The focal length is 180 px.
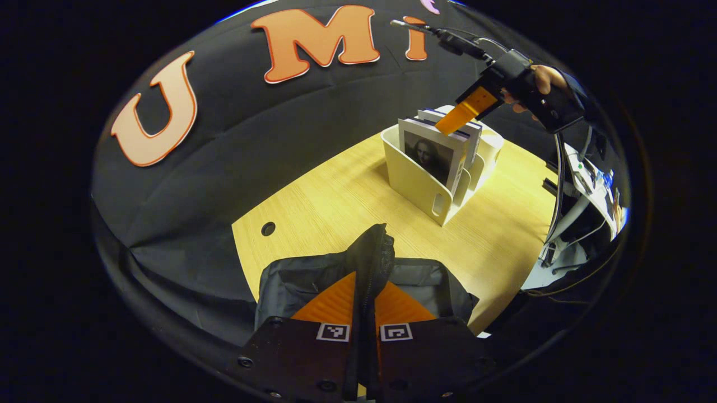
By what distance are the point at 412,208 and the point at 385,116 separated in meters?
0.466

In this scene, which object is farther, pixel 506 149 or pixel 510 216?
pixel 506 149

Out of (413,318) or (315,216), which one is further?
(315,216)

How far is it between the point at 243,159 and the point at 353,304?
1.737ft

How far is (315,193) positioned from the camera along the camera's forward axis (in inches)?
22.86

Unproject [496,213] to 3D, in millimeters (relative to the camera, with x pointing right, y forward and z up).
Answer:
(401, 407, -24)

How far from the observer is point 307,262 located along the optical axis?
1.209 feet

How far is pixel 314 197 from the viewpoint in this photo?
570mm

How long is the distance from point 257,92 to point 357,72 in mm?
315

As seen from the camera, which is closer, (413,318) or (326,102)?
(413,318)

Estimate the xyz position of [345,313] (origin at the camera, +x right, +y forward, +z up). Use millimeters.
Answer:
(-7, 82, -67)

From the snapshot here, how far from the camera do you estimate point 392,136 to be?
0.432 metres

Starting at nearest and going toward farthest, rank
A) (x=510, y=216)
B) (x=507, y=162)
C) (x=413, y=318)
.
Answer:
1. (x=413, y=318)
2. (x=510, y=216)
3. (x=507, y=162)

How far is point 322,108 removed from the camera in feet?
1.541

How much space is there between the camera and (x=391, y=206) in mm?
495

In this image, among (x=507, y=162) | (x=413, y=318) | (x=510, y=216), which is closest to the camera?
(x=413, y=318)

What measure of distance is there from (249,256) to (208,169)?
328 mm

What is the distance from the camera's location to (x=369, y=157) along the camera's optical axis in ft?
2.123

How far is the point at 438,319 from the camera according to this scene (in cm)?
6.6

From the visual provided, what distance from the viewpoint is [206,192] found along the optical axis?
41.2 cm

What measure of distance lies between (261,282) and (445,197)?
0.457 meters

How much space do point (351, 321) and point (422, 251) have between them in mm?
361

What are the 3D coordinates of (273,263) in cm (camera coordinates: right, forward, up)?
(-20.1, 36.9, -15.3)
